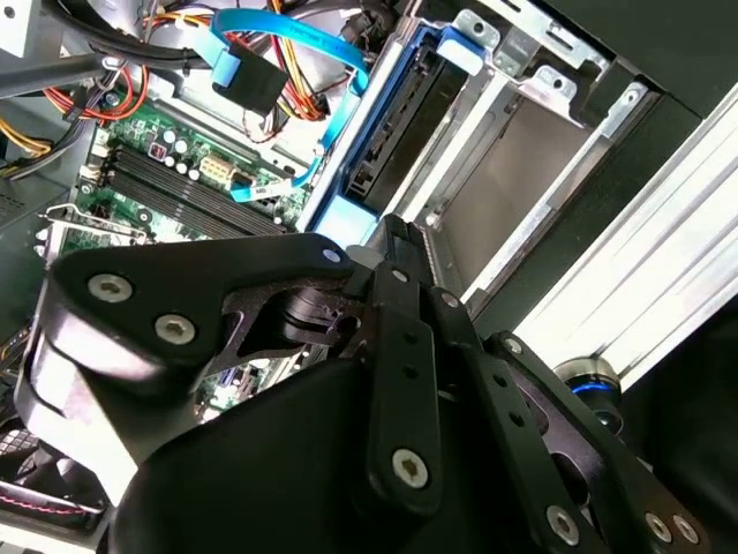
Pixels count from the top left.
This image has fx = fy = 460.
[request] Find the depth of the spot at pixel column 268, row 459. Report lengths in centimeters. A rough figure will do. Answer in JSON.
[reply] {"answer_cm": 6}
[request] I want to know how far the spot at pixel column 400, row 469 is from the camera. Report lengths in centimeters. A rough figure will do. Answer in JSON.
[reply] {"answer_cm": 6}
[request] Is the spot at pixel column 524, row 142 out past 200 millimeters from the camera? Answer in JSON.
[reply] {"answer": true}
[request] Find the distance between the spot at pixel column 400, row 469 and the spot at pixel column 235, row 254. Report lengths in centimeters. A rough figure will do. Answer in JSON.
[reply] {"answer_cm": 6}
